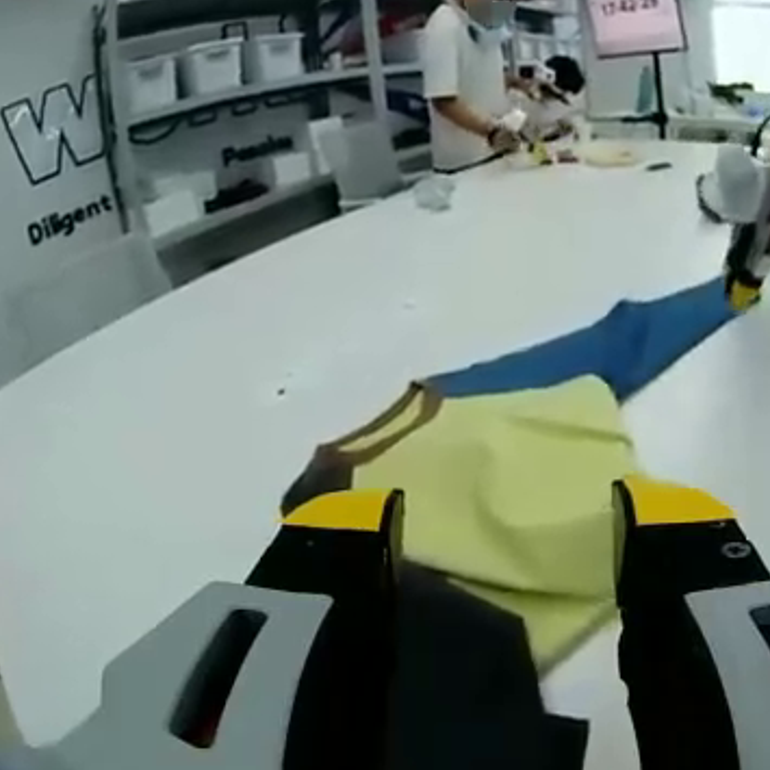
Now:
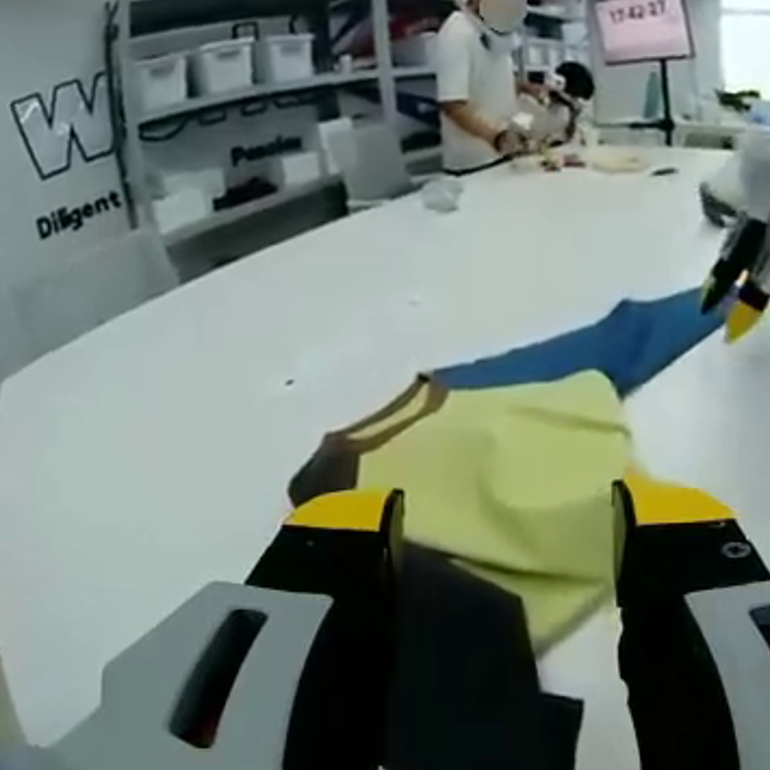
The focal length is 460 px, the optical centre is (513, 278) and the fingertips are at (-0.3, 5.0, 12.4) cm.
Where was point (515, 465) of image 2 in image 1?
[512, 478]
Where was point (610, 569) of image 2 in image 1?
[610, 575]
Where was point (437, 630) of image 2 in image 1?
[435, 651]
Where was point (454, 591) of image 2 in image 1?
[452, 609]
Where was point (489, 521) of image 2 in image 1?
[486, 538]
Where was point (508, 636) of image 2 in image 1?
[509, 657]
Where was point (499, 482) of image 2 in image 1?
[497, 497]
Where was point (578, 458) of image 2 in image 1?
[576, 470]
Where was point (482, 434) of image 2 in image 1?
[478, 446]
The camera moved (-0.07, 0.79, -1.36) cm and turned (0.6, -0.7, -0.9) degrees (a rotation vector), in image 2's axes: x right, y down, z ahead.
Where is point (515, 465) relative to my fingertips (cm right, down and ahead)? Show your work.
In image 1: (512, 478)
Lens distortion: too large to triangulate
Depth ≈ 30.3 cm
Right of the camera ≈ 0.1 cm
Down from the camera ≈ 13.1 cm
Offset = (right, down, depth) - fingertips = (0.1, 13.1, 30.3) - (-0.3, 5.0, 12.4) = (0.4, 8.1, 17.9) cm
Would closing now pinch that exact spot? no
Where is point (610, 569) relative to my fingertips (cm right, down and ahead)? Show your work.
In image 1: (610, 575)
Lens distortion: too large to triangulate
Depth ≈ 22.9 cm
Right of the camera ≈ 5.8 cm
Down from the camera ≈ 17.2 cm
Offset = (right, down, depth) - fingertips = (5.8, 17.2, 22.9) - (-0.3, 5.0, 12.4) = (6.1, 12.2, 10.5) cm
Would closing now pinch that exact spot? no
